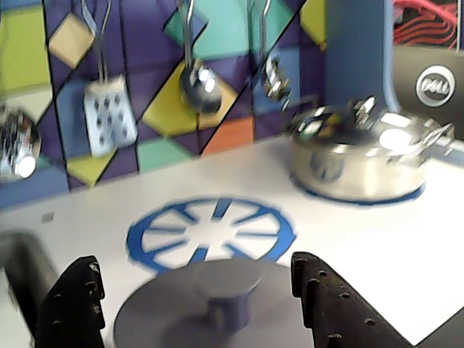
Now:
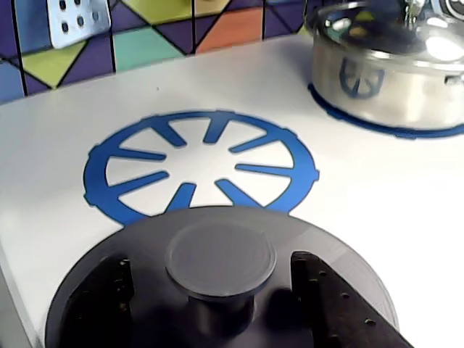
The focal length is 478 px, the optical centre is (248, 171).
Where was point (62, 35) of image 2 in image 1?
[100, 146]
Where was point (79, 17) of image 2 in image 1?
[112, 132]
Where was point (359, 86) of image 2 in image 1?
[325, 173]
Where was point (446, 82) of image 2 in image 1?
[387, 165]
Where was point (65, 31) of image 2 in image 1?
[102, 142]
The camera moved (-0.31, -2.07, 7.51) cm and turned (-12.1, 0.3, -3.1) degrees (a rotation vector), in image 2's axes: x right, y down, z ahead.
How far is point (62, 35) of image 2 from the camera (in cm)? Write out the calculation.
Match in image 1: (100, 146)
Lens distortion: too large to triangulate
Estimated depth ≈ 26.1 cm
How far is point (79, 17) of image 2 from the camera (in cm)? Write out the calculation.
Match in image 1: (112, 132)
Lens distortion: too large to triangulate
Estimated depth ≈ 26.1 cm
